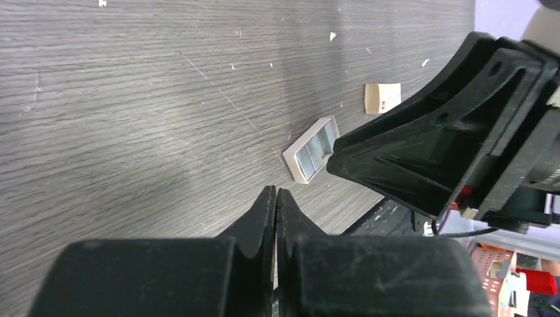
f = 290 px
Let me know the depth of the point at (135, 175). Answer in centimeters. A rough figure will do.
15 centimetres
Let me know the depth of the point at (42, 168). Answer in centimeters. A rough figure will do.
12 centimetres
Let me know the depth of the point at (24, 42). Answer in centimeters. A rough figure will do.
11 centimetres
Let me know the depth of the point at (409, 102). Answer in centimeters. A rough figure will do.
20 centimetres
